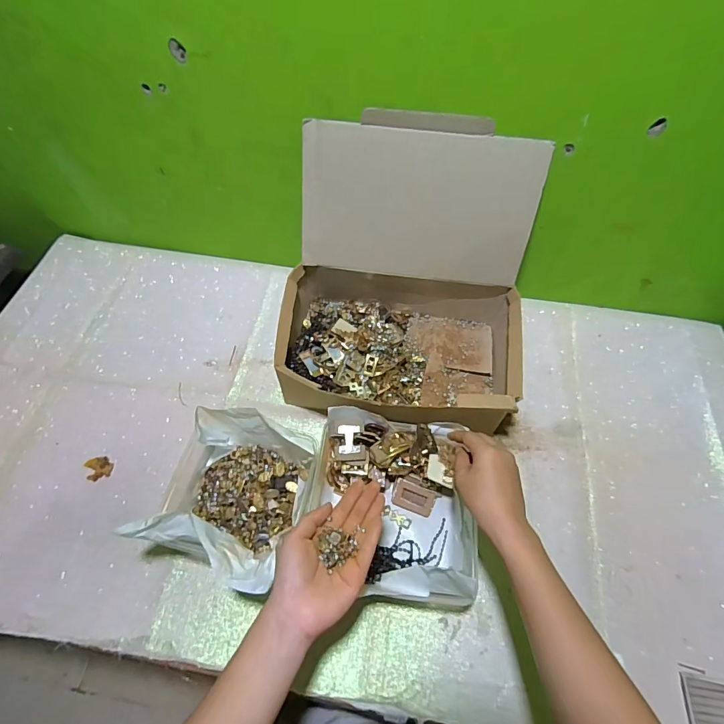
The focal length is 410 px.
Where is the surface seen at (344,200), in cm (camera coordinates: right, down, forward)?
(-2.4, -22.6, 57.1)

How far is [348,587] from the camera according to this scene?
36.7 centimetres

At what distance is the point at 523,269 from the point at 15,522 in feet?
2.632

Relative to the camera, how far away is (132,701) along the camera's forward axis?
1004 mm

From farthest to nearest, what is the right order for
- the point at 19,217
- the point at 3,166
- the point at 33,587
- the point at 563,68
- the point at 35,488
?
the point at 19,217
the point at 3,166
the point at 35,488
the point at 33,587
the point at 563,68

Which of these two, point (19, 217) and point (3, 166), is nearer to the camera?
point (3, 166)

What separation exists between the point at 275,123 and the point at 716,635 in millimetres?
804

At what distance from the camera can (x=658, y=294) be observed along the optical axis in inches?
26.60

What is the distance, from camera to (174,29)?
45.8 centimetres

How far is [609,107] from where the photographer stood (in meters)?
0.452

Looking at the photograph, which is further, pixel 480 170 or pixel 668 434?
pixel 668 434

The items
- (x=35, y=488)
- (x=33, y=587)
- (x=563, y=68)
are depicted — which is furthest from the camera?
(x=35, y=488)

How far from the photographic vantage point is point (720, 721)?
428 mm

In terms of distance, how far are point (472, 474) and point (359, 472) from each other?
0.527ft

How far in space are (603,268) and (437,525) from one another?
467 mm

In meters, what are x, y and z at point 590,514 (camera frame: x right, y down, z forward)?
(0.304, 0.203, 0.544)

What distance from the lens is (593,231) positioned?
23.27 inches

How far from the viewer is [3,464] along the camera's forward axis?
570 millimetres

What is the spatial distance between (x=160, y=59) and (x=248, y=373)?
1.353 feet

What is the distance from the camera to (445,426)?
52.7 cm

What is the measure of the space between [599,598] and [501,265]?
43.9cm

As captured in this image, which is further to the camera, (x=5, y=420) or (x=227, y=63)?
(x=5, y=420)

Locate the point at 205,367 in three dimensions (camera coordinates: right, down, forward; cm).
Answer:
(-24.7, 0.9, 64.5)
